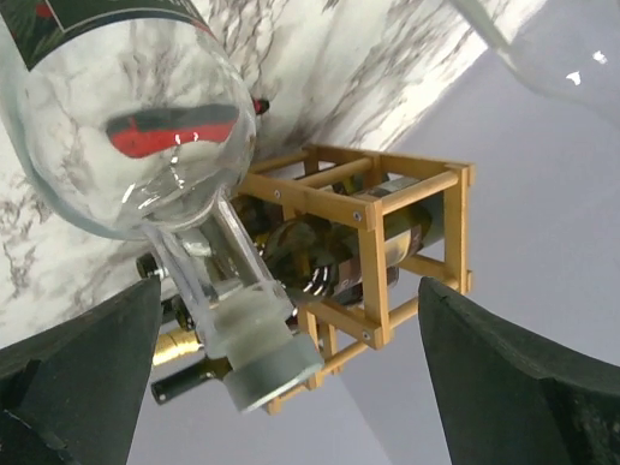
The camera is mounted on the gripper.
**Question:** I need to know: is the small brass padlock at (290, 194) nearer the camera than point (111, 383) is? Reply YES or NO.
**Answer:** No small brass padlock in view

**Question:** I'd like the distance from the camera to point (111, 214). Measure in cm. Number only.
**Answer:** 17.0

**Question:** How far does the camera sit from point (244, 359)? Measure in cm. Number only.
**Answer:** 14.8

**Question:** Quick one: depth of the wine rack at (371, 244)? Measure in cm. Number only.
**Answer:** 35.7

